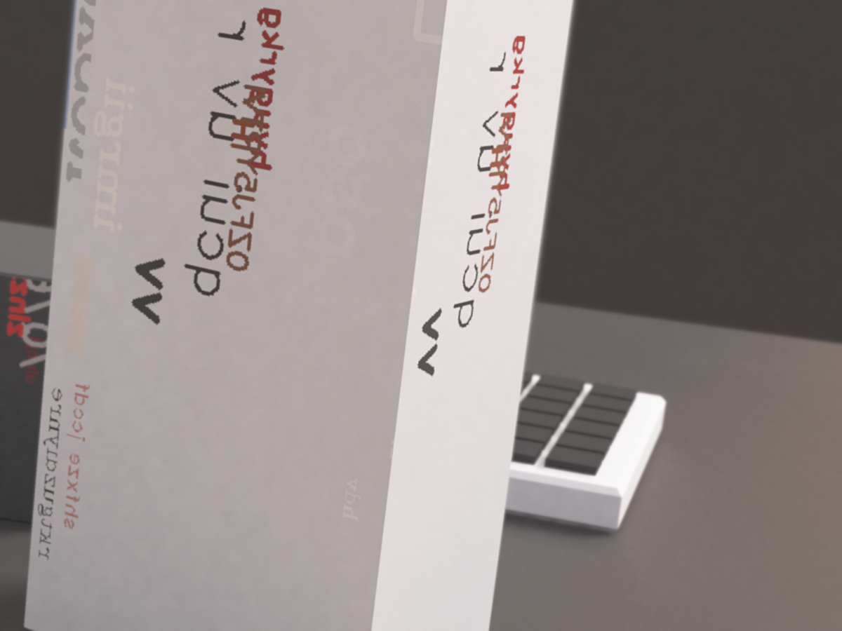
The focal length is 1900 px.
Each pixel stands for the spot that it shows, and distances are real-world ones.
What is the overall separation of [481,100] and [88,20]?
8.9 centimetres

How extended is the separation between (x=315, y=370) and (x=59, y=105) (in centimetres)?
82.1

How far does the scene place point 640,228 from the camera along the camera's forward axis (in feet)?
3.77

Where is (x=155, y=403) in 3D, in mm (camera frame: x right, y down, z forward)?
(-58, 19, 414)

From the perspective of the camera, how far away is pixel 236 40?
0.39 m

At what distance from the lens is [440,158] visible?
37.8cm

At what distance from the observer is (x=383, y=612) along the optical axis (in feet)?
1.30

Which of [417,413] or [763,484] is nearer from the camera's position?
[417,413]

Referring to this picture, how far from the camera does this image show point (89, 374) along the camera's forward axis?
0.42m

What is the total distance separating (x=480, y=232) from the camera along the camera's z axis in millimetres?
400

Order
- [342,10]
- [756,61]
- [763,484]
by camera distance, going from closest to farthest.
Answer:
[342,10] → [763,484] → [756,61]

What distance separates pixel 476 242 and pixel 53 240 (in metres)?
0.19

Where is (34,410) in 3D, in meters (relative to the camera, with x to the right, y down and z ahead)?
(-0.103, 0.025, 0.505)

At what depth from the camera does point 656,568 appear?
53.8 centimetres

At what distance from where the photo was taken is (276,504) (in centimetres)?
40.1

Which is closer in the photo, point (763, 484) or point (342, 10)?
point (342, 10)

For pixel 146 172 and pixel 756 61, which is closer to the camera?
pixel 146 172

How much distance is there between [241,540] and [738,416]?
0.36 m

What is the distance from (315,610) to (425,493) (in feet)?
0.11

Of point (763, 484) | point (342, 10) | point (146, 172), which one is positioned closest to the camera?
point (342, 10)

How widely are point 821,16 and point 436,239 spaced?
0.78m

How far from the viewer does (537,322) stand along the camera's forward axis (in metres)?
0.86

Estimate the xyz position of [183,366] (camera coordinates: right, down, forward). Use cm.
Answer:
(-5.1, 1.1, 40.9)
